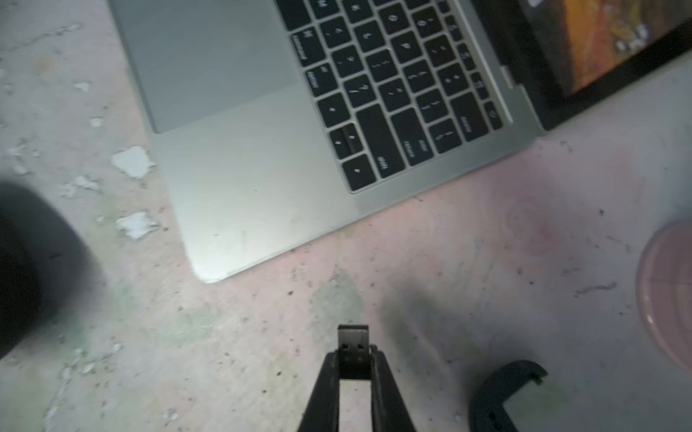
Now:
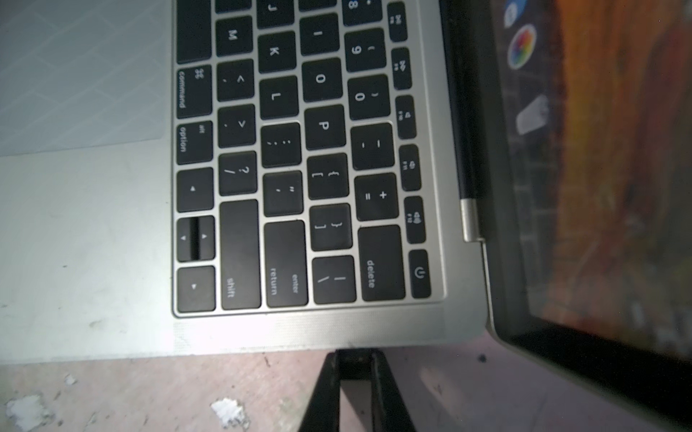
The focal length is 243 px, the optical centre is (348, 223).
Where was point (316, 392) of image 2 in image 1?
on the gripper
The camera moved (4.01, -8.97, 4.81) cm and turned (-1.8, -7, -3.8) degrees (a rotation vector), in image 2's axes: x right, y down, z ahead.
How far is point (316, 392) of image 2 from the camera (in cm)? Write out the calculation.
In image 1: it moves with the camera, so can't triangulate
Depth by eye ≈ 7.2 cm
